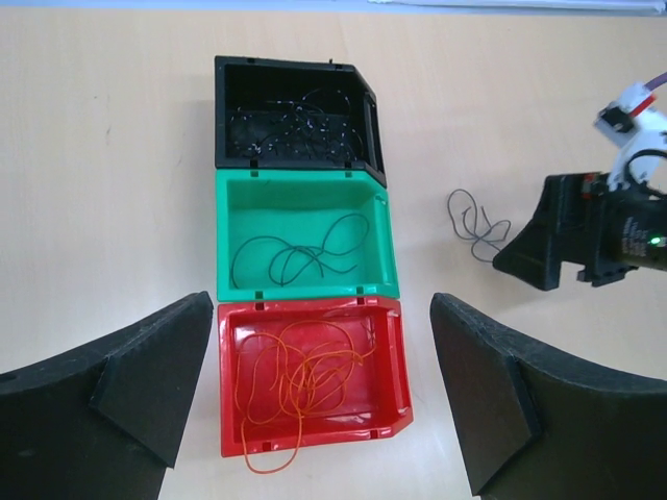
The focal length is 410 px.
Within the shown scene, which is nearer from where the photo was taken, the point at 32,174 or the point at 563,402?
the point at 563,402

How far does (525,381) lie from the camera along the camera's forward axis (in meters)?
0.077

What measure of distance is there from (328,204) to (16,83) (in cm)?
35.0

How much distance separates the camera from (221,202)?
36.0 centimetres

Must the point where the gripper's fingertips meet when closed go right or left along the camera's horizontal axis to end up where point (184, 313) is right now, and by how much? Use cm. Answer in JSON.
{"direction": "left", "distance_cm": 4.1}

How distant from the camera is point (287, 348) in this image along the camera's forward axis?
41.6 cm

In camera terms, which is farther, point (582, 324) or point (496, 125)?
point (496, 125)

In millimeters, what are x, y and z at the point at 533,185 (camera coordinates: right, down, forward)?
(258, -92, 533)

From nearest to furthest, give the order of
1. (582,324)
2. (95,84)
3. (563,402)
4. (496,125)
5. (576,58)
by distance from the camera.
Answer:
(563,402) → (95,84) → (582,324) → (496,125) → (576,58)

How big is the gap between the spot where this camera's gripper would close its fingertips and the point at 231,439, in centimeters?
22.5

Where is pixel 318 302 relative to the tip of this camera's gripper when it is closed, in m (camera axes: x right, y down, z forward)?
(-0.010, 0.025, 0.211)

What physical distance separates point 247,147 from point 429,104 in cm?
24.8

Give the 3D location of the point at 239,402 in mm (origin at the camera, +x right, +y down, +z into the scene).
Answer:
(-94, 142, 393)

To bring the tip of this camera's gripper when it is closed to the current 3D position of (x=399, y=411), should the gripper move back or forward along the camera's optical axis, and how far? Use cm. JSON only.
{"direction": "forward", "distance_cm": 23.6}

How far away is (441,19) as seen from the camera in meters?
0.572

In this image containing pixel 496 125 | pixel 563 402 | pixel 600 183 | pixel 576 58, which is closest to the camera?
pixel 563 402

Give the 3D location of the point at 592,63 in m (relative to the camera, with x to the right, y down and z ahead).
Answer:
(0.390, -0.294, 0.615)

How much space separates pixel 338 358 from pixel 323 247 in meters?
0.120

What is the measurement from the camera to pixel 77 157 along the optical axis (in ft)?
1.369

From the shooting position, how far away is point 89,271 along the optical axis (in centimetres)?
39.4

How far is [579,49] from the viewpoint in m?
0.617

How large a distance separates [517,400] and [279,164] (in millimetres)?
339

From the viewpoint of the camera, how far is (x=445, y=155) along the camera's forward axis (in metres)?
0.515

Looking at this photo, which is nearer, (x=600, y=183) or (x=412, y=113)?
(x=600, y=183)

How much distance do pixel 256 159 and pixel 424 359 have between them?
273 mm

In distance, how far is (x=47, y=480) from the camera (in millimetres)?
69

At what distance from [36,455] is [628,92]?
0.407 metres
